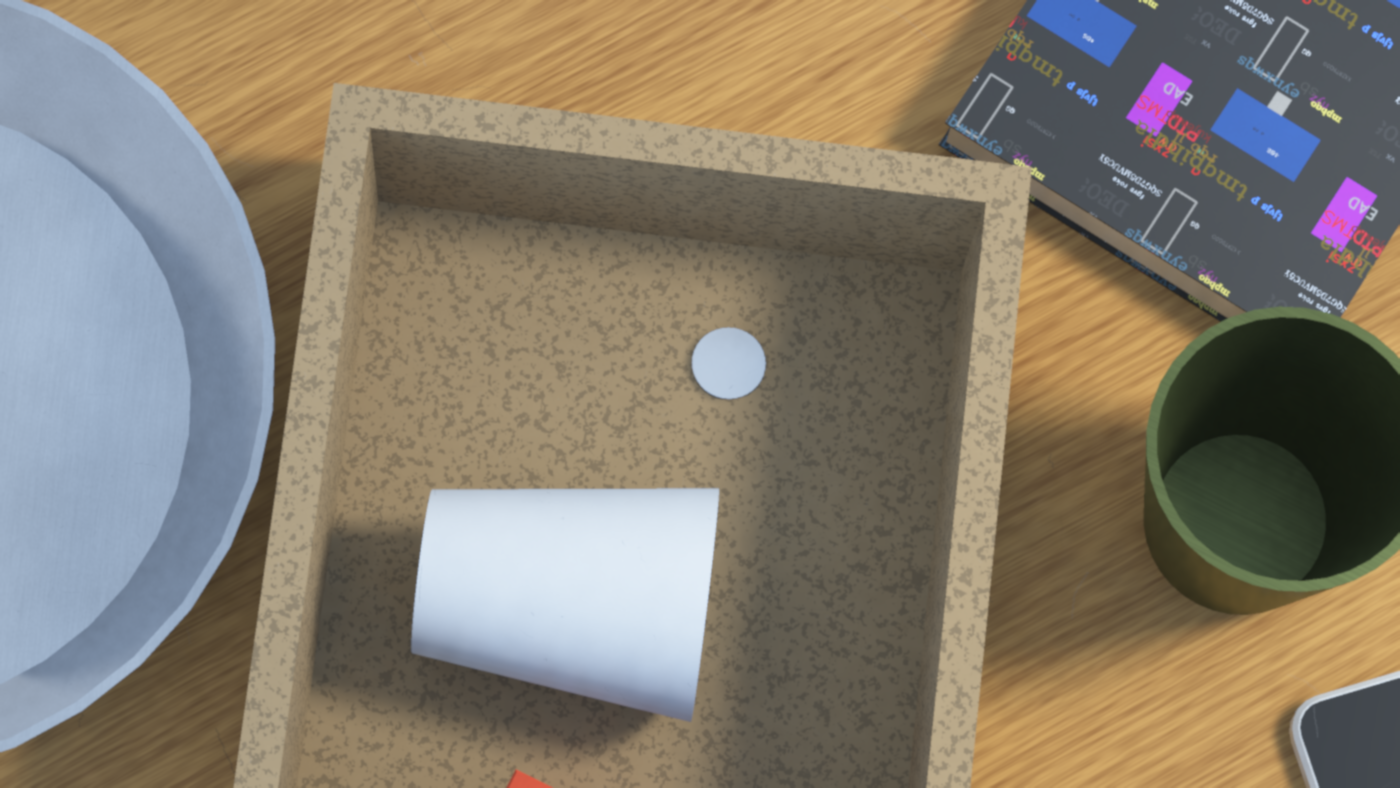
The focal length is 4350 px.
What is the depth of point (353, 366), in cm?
128.3
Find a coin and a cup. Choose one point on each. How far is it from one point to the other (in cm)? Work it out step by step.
Coin: at (728, 363), depth ≈ 129.3 cm
Cup: at (571, 589), depth ≈ 121.3 cm
Difference in the image plane ≈ 7.8 cm
Depth difference = 129.3 − 121.3 = 8.0 cm
Distance = √(difference in the image plane² + depth difference²) = √(7.8² + 8.0²) = 11.2 cm
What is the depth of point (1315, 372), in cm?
124.3
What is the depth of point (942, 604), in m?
1.216
